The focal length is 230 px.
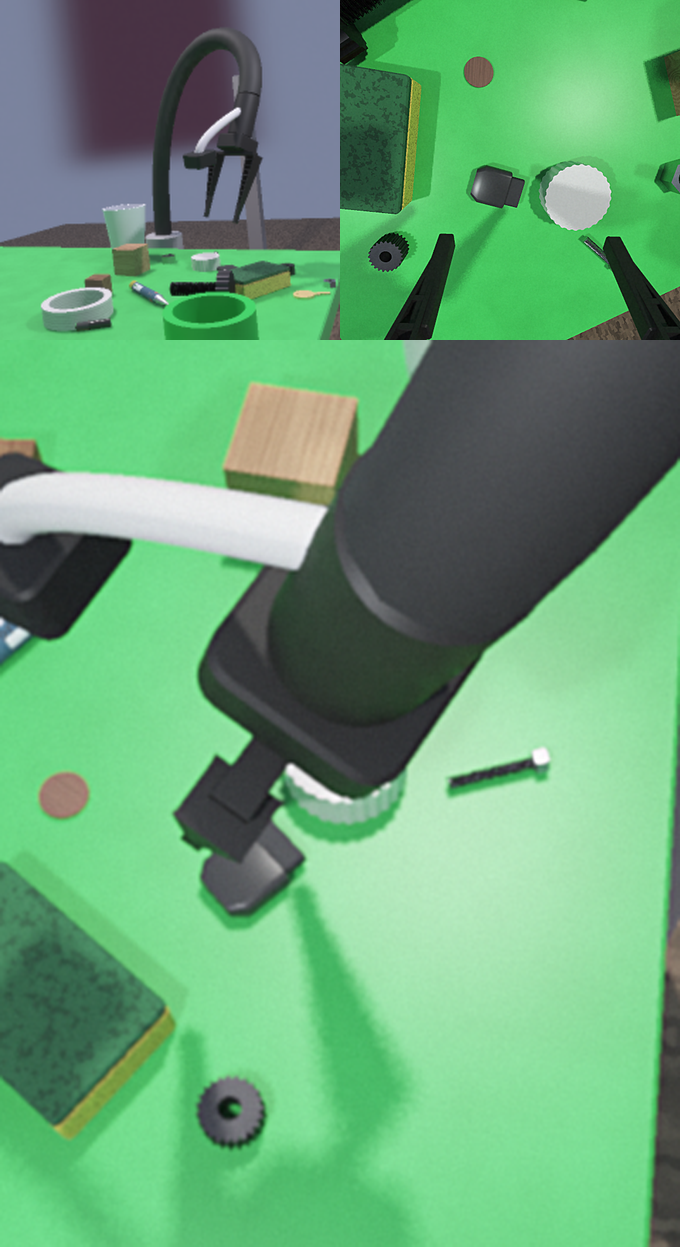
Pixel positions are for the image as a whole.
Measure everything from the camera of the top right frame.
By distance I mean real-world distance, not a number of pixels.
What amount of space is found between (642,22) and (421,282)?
223 mm

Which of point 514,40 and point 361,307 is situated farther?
point 361,307

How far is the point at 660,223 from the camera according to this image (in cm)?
20.9

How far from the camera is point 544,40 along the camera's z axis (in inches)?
6.86

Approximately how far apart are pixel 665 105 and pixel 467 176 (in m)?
0.171

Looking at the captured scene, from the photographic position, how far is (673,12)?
180mm

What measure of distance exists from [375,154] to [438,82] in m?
0.068

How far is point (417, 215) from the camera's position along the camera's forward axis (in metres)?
0.186

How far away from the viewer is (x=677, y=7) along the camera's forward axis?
17.9 centimetres

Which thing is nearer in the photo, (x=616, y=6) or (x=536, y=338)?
(x=616, y=6)

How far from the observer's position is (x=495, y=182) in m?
0.176

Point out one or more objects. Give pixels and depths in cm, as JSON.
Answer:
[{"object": "cap", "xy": [575, 195], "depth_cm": 17.4}, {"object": "bolt", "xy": [596, 248], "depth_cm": 19.8}, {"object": "coin", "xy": [478, 71], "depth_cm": 17.1}, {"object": "plug", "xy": [497, 187], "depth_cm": 17.7}, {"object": "sponge", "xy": [377, 139], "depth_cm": 14.7}, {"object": "gear", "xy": [390, 246], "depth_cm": 17.3}]

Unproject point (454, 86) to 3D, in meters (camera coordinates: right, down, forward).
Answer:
(-0.041, -0.062, 0.173)

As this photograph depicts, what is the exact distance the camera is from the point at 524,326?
0.697 feet

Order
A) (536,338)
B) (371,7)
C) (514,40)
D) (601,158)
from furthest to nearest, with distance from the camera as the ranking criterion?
(536,338), (601,158), (514,40), (371,7)

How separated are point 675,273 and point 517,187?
175mm

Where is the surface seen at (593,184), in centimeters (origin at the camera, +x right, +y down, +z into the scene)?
(6.2, 1.1, 17.4)

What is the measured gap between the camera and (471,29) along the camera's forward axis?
16.8cm
